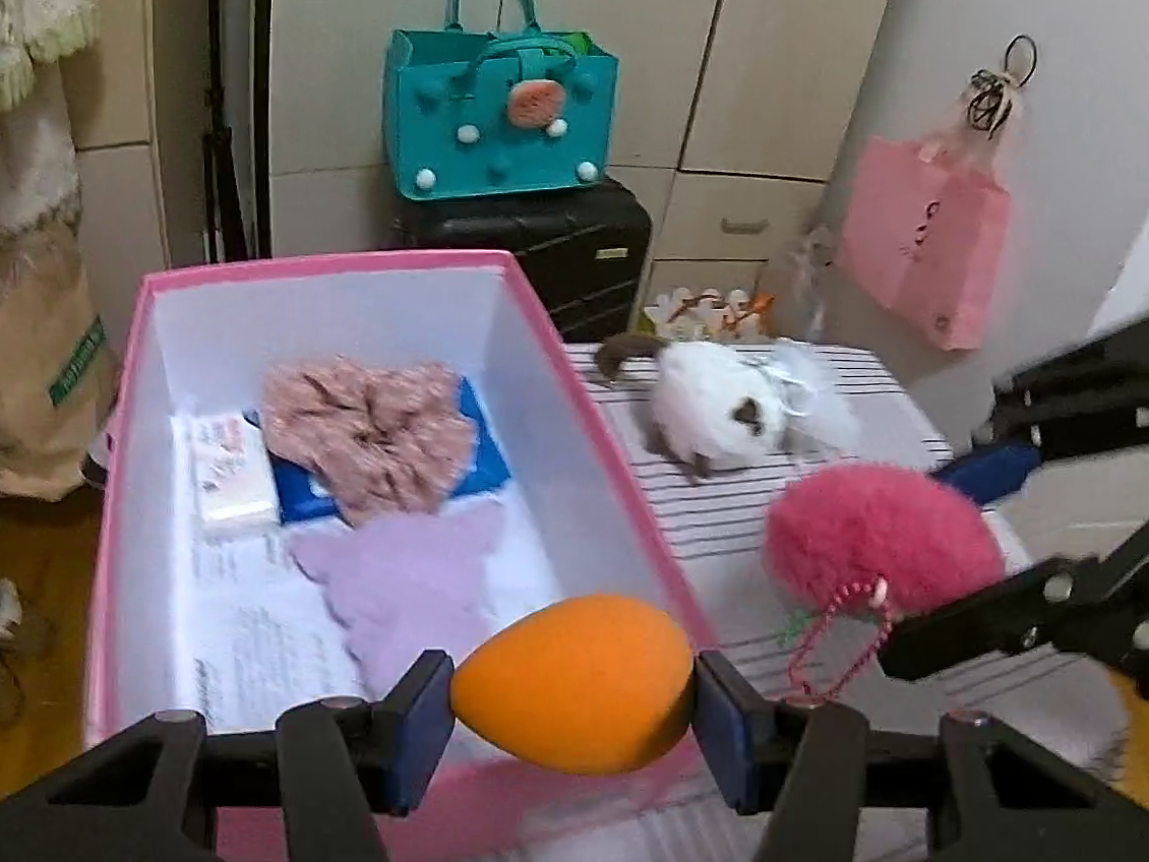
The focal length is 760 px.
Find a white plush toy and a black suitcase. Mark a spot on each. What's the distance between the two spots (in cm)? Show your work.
White plush toy: pixel (723, 412), depth: about 43.8 cm
Black suitcase: pixel (577, 242), depth: about 100.2 cm
Gap across the image: about 30.5 cm
Depth gap = 100.2 - 43.8 = 56.4 cm
Distance = sqrt(gap across the image^2 + depth gap^2) = sqrt(30.5^2 + 56.4^2) = 64.1 cm
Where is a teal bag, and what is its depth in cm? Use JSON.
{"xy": [481, 114], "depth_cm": 86.8}
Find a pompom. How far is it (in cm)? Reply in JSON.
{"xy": [853, 527], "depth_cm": 17.2}
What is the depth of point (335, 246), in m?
1.111
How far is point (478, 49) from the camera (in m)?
0.893
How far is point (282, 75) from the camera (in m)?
0.880
